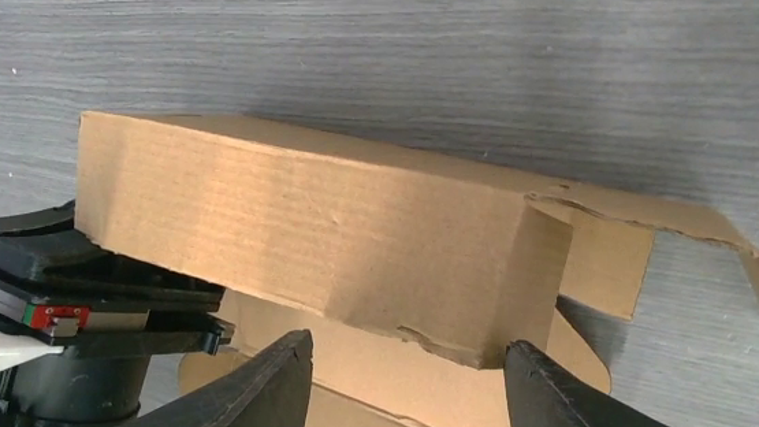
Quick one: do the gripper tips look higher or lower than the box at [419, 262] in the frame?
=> Lower.
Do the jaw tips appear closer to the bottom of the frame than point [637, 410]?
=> No.
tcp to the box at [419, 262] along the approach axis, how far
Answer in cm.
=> 1.9 centimetres.
